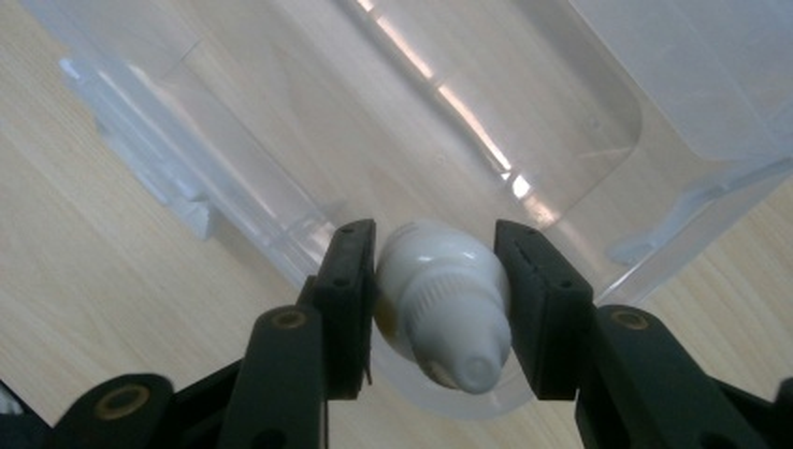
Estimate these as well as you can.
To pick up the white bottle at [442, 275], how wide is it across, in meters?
0.028 meters
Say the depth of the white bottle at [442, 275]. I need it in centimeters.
8.1 centimeters
